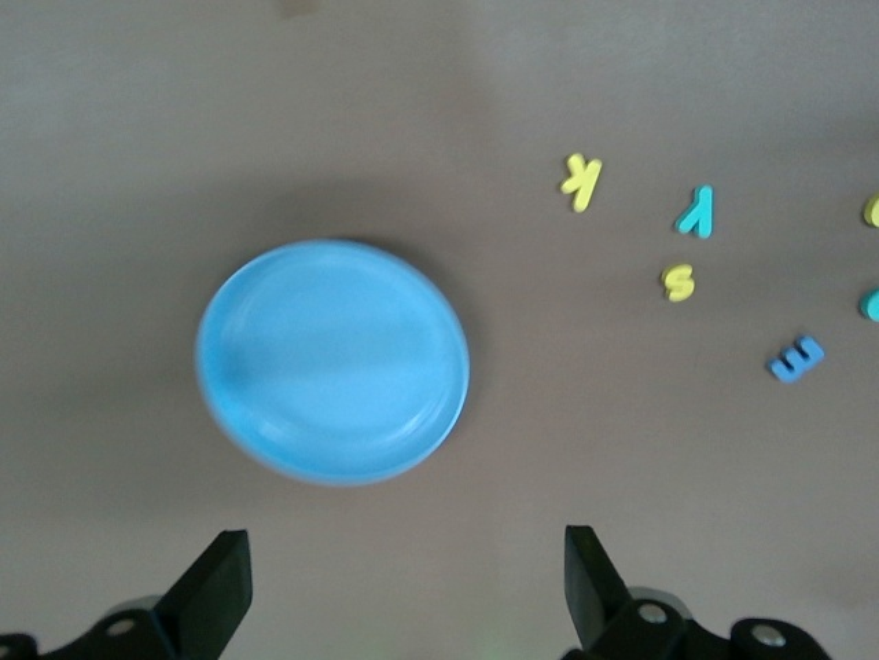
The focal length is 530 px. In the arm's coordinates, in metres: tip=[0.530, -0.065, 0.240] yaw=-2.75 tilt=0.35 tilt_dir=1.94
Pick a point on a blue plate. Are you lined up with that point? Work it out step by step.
Blue plate: pixel (333, 362)
Going straight down, the gripper lands at: (430, 289)
Offset right in the image ≈ -0.077 m
Offset up in the image ≈ -0.063 m
Image right, in the arm's axes = (cos(yaw), sin(yaw)) = (cos(-2.75), sin(-2.75)) = (-0.924, -0.382)
Image up, in the arm's axes = (-sin(yaw), cos(yaw)) = (0.382, -0.924)
Move = offset right × image right + offset up × image up = -0.077 × (-0.924, -0.382) + (-0.063) × (0.382, -0.924) = (0.047, 0.088) m
Target = tip + move = (0.530, -0.065) + (0.047, 0.088) = (0.577, 0.023) m
Length of the move = √(0.047² + 0.088²) = 0.100 m
Lined up (within 0.02 m)? 0.100 ≥ 0.02, so no
